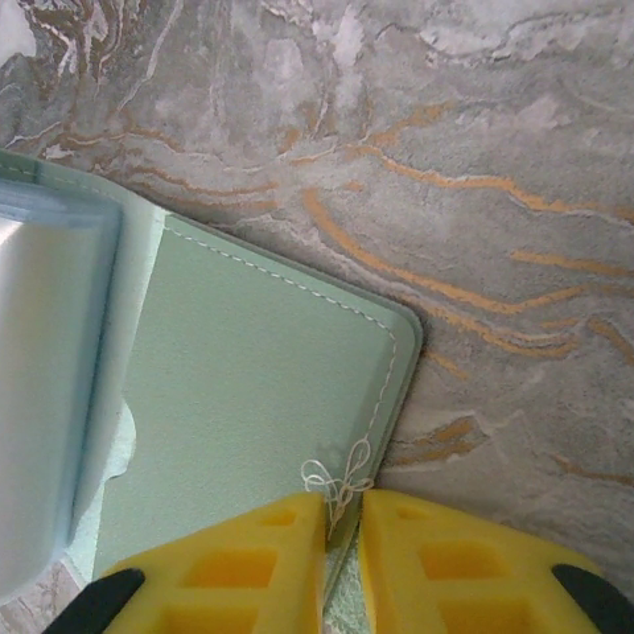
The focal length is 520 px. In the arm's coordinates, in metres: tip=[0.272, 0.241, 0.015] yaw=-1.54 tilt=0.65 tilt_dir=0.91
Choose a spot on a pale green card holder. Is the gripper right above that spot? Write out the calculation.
Pale green card holder: pixel (252, 363)
Where the gripper would land: (350, 512)
Offset right in the image ~ -0.020 m
Offset up in the image ~ 0.026 m
Image right, in the arm's axes = (cos(yaw), sin(yaw)) = (cos(-1.54), sin(-1.54)) = (0.031, -1.000)
Image up, in the arm's axes = (-sin(yaw), cos(yaw)) = (1.000, 0.031)
Move = offset right * image right + offset up * image up = -0.020 * (0.031, -1.000) + 0.026 * (1.000, 0.031) = (0.025, 0.021) m
New position = tip + move = (0.272, 0.241) + (0.025, 0.021) = (0.297, 0.262) m
Distance to move = sqrt(0.025**2 + 0.021**2) = 0.033 m
Lined up (within 0.02 m)? 0.033 >= 0.02, so no
